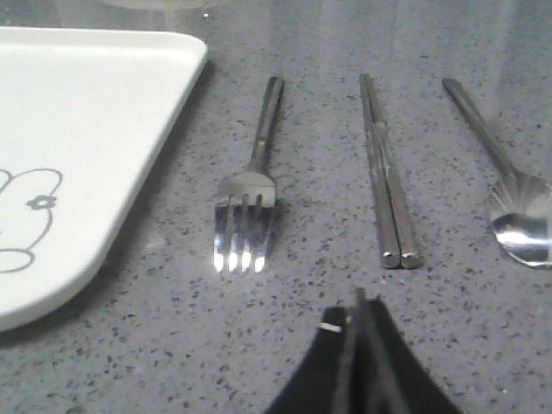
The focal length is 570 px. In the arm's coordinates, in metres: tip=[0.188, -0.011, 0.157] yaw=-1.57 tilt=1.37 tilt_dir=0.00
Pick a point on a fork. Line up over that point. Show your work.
Fork: pixel (248, 199)
Going straight down, the gripper lands: below the picture
Offset right in the picture ≈ -0.044 m
Offset up in the picture ≈ 0.113 m
Picture right, in the arm's axes = (cos(yaw), sin(yaw)) = (cos(-1.57), sin(-1.57)) = (0.001, -1.000)
Picture up, in the arm's axes = (-sin(yaw), cos(yaw)) = (1.000, 0.001)
Move = offset right · picture right + offset up · picture up = -0.044 · (0.001, -1.000) + 0.113 · (1.000, 0.001) = (0.113, 0.044) m
New position = tip + move = (0.188, -0.011) + (0.113, 0.044) = (0.301, 0.033) m
Length of the move = √(0.113² + 0.044²) = 0.121 m
Lined up before the move (within 0.02 m)? 0.121 ≥ 0.02, so no
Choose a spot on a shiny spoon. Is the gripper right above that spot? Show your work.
Shiny spoon: pixel (526, 211)
Going straight down, the gripper lands: below the picture
Offset right in the picture ≈ 0.074 m
Offset up in the picture ≈ 0.128 m
Picture right, in the arm's axes = (cos(yaw), sin(yaw)) = (cos(-1.57), sin(-1.57)) = (0.001, -1.000)
Picture up, in the arm's axes = (-sin(yaw), cos(yaw)) = (1.000, 0.001)
Move = offset right · picture right + offset up · picture up = 0.074 · (0.001, -1.000) + 0.128 · (1.000, 0.001) = (0.128, -0.074) m
New position = tip + move = (0.188, -0.011) + (0.128, -0.074) = (0.316, -0.085) m
Length of the move = √(0.128² + (-0.074)²) = 0.148 m
Lined up (within 0.02 m)? 0.148 ≥ 0.02, so no
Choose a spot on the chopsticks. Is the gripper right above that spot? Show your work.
Chopsticks: pixel (386, 174)
Going straight down, the gripper lands: below the picture
Offset right in the picture ≈ 0.014 m
Offset up in the picture ≈ 0.149 m
Picture right, in the arm's axes = (cos(yaw), sin(yaw)) = (cos(-1.57), sin(-1.57)) = (0.001, -1.000)
Picture up, in the arm's axes = (-sin(yaw), cos(yaw)) = (1.000, 0.001)
Move = offset right · picture right + offset up · picture up = 0.014 · (0.001, -1.000) + 0.149 · (1.000, 0.001) = (0.149, -0.014) m
New position = tip + move = (0.188, -0.011) + (0.149, -0.014) = (0.337, -0.025) m
Length of the move = √(0.149² + (-0.014)²) = 0.150 m
Lined up (within 0.02 m)? 0.150 ≥ 0.02, so no
